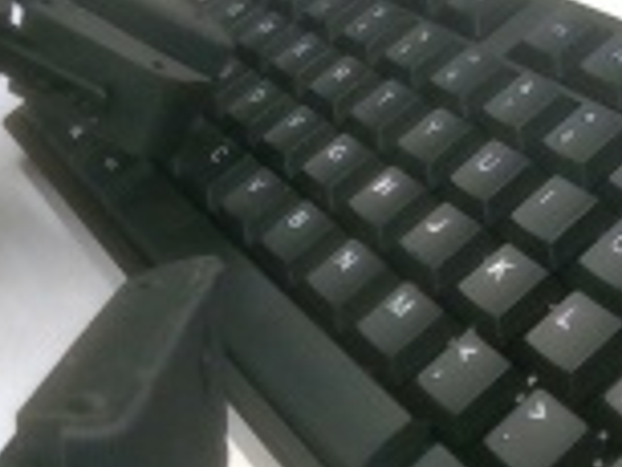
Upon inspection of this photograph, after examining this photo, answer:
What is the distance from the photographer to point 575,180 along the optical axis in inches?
7.18

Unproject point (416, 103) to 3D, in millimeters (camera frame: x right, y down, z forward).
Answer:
(26, -31, 213)

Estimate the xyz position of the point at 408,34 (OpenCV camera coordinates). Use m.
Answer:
(0.026, -0.052, 0.230)

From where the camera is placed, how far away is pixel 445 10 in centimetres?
23.3

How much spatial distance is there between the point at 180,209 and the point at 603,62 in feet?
0.348

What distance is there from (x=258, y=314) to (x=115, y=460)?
12.0 centimetres

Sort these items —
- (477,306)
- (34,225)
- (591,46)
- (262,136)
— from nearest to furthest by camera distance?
(477,306) < (591,46) < (262,136) < (34,225)

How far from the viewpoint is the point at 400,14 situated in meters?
0.239

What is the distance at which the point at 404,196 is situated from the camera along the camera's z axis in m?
0.194

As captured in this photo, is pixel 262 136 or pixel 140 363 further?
pixel 262 136

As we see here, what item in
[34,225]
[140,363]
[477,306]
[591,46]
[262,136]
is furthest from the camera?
[34,225]

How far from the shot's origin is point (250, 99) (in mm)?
238

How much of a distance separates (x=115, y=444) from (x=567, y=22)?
17.5 centimetres

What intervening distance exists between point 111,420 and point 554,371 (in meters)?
0.101

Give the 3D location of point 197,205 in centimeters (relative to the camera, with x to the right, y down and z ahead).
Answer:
(-2.8, -0.7, 22.7)

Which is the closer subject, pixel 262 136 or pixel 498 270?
pixel 498 270

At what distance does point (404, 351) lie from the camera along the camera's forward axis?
0.546ft

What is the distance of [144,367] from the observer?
3.03 inches

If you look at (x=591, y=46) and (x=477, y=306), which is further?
(x=591, y=46)

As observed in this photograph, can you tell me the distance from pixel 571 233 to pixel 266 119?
0.092m

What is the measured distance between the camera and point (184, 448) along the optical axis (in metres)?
0.083

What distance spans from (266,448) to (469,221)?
0.062m

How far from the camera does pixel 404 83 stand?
0.223 m
